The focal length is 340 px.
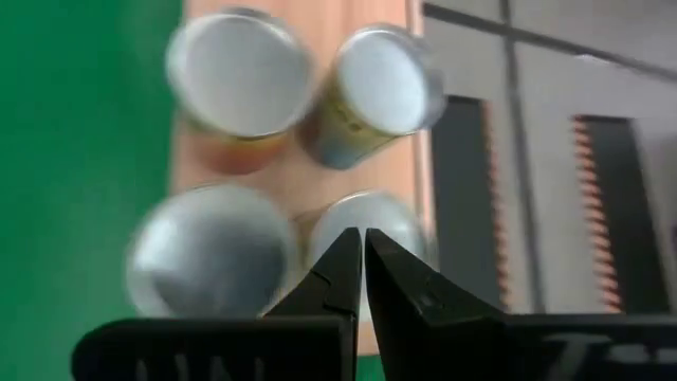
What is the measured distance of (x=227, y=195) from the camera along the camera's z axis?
155 millimetres

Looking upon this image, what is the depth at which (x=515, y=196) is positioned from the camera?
4.779 feet

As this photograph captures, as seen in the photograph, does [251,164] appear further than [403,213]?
Yes

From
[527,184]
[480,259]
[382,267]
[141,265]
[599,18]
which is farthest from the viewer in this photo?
[599,18]

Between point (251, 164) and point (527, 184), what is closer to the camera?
point (251, 164)

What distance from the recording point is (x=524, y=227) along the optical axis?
144.4cm

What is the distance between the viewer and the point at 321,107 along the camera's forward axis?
22.4cm

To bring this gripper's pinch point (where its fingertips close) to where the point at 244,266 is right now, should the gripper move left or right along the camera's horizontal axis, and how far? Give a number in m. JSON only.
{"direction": "left", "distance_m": 0.051}

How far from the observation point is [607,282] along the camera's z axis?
156.2 centimetres

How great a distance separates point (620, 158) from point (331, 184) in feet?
6.750

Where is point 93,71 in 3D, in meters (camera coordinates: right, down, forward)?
(-0.190, -0.093, 0.268)

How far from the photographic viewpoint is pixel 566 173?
62.62 inches

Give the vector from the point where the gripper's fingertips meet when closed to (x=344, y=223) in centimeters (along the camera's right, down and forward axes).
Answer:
(-0.7, -0.2, 5.9)

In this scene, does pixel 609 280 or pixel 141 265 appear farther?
pixel 609 280

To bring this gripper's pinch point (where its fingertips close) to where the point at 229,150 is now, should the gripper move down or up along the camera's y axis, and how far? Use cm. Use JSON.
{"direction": "up", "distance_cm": 4.0}

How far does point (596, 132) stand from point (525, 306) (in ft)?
3.225

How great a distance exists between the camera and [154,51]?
28.5 centimetres

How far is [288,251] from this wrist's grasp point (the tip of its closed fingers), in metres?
0.060

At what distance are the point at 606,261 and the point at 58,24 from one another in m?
2.022

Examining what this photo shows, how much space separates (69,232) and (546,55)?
6.572 feet

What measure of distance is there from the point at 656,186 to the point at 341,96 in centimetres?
231.2

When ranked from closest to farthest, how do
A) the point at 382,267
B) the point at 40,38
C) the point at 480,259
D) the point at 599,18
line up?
the point at 382,267 → the point at 40,38 → the point at 480,259 → the point at 599,18

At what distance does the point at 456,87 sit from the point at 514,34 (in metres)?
0.497

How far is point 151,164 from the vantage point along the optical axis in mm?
274

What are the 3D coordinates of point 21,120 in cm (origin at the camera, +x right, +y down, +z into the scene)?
(-22.7, -5.1, 24.8)

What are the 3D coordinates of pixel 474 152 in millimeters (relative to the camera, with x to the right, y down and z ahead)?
(563, -151, 1407)

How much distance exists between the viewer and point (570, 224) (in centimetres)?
154.5
